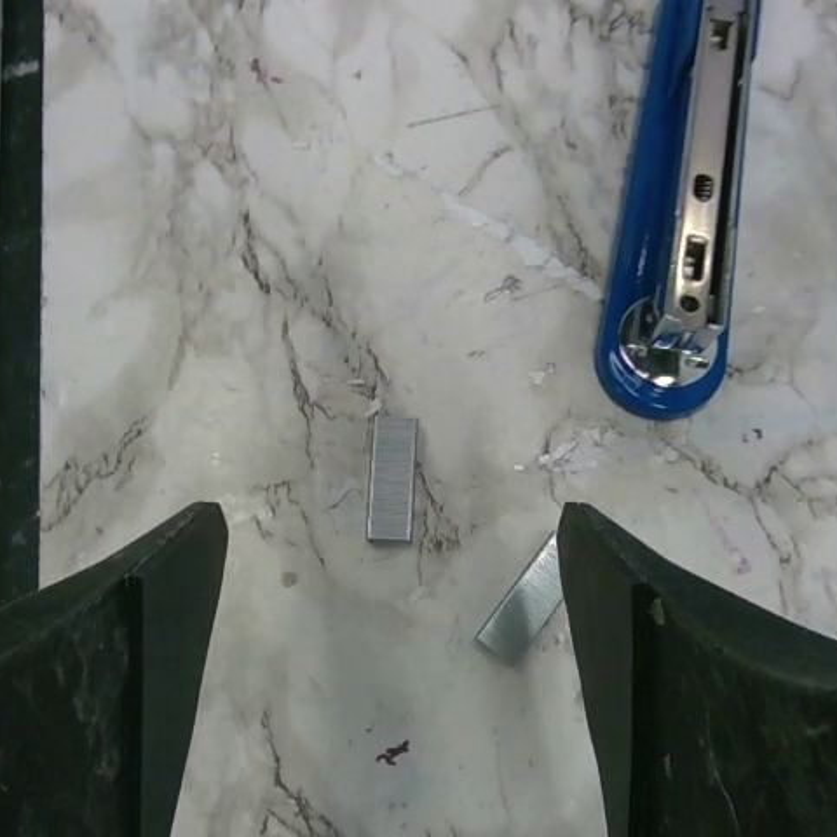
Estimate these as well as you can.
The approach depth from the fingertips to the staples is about 4.5 centimetres.
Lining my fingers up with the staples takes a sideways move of 0.4 centimetres to the left.
